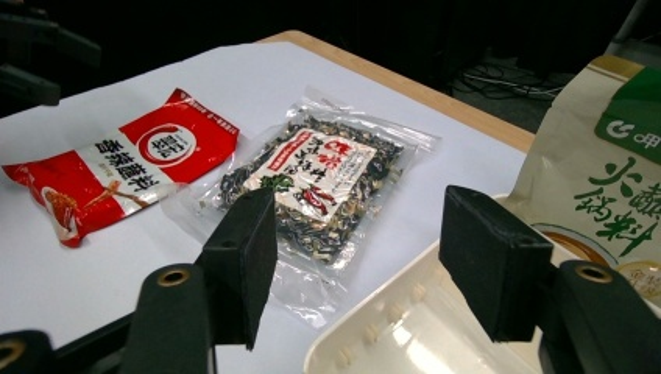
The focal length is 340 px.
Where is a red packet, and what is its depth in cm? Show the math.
Location: (95, 183)
Opposite edges: (42, 205), (208, 110)
Apparent size = sqrt((208 - 42)^2 + (205 - 110)^2) = 191 px
True size: about 20.7 cm
Depth = focal length * true size / apparent size = 340 * 20.7 / 191 = 36.8 cm
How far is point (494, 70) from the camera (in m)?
1.937
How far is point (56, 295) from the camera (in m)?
0.283
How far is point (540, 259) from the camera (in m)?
0.067
